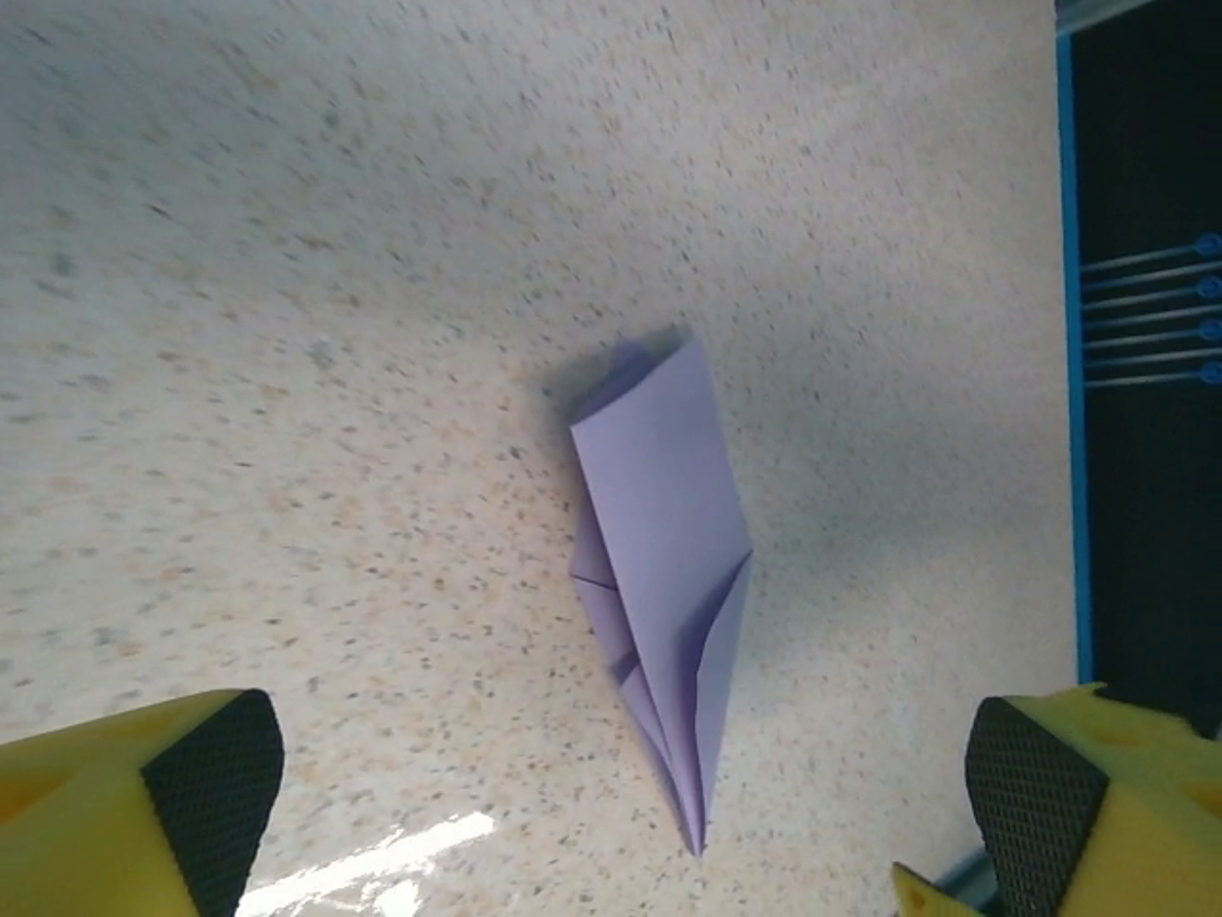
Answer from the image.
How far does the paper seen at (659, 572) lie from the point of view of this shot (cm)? About 29.7 centimeters from the camera.
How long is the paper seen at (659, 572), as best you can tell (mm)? I'd say 170 millimeters.
